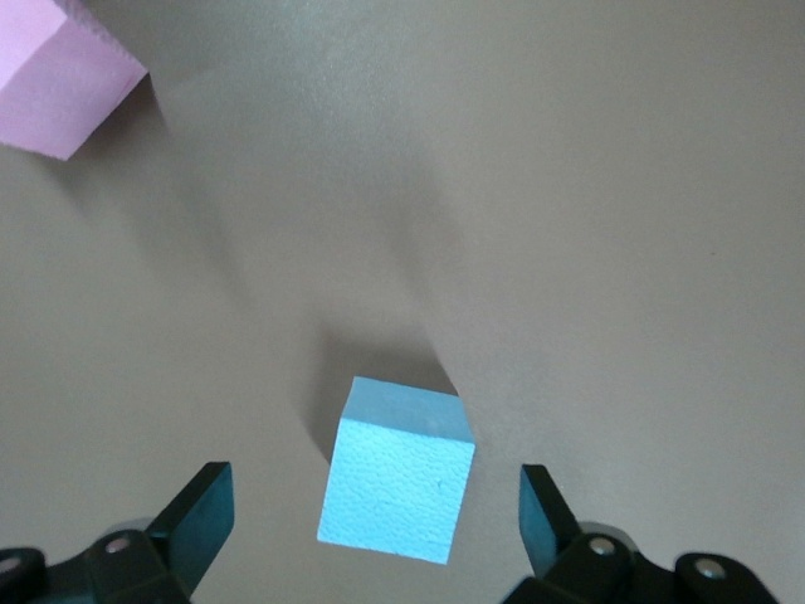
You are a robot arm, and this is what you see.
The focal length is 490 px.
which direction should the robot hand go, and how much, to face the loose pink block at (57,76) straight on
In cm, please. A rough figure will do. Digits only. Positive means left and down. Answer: (14, -15)
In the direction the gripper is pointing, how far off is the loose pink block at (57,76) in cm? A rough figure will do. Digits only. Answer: 5
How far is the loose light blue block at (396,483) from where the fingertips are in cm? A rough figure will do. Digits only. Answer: 5
